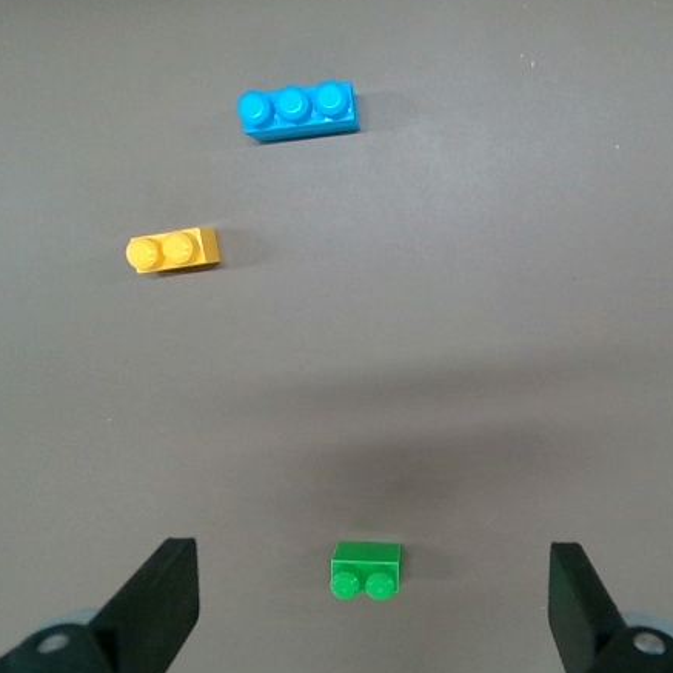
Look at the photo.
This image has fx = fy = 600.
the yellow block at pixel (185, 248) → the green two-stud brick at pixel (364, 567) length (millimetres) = 322
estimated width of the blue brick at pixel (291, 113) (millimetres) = 42
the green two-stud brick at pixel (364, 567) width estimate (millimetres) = 61
